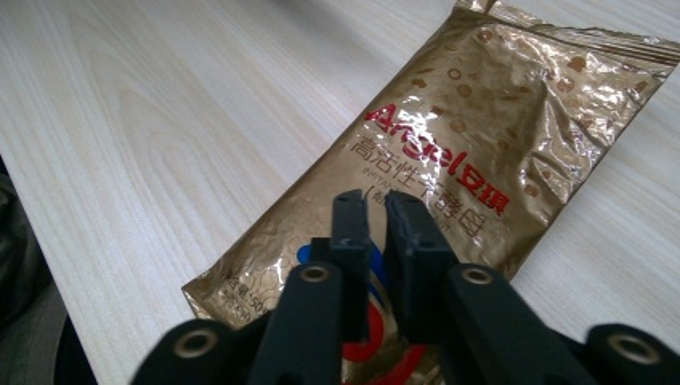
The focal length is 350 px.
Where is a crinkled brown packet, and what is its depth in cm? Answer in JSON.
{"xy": [485, 132], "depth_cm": 13.6}
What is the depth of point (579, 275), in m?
0.135
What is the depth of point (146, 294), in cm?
14.8
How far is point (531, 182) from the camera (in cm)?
13.2
